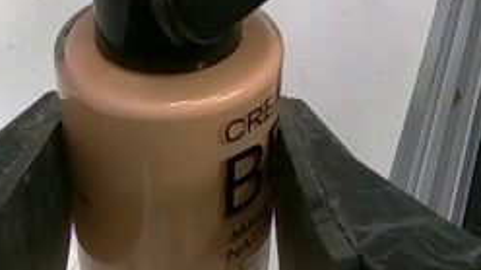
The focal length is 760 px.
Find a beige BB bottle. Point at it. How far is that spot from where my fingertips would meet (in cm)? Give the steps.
Where the fingertips would meet: at (175, 114), depth ~ 14.9 cm
Beige BB bottle: at (167, 123), depth ~ 10.8 cm
Ahead = object depth - fingertip depth = 10.8 - 14.9 = -4.1 cm
Right of the fingertips ~ 0.0 cm
Down from the fingertips ~ -0.3 cm
Straight-line distance = sqrt(ahead**2 + right**2 + down**2) = sqrt((-4.1)**2 + 0.0**2 + (-0.3)**2) = 4.1 cm
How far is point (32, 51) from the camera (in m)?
0.302
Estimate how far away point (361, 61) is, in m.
0.391
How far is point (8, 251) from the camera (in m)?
0.094
